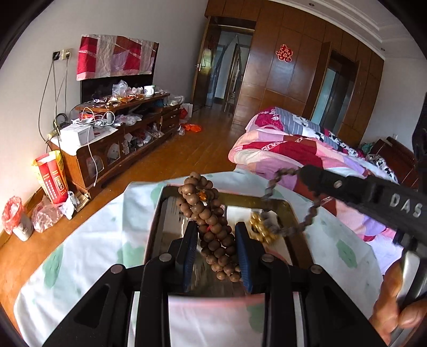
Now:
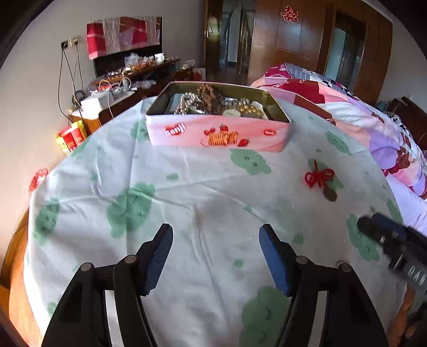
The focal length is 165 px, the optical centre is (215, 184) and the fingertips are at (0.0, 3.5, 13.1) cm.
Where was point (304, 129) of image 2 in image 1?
[317, 242]
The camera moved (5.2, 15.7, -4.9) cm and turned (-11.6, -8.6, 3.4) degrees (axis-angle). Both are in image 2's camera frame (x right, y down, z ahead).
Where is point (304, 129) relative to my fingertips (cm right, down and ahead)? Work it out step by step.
Match in image 1: (317, 242)
Lens distortion: too large to triangulate
Estimated depth ≈ 27.1 cm
Right of the camera ≈ 17.1 cm
Down from the camera ≈ -10.6 cm
Offset = (right, down, depth) - fingertips = (17.1, -10.6, 27.1) - (0.0, 3.5, 13.1) = (17.1, -14.1, 14.0) cm
Is that point where the fingertips would close? no
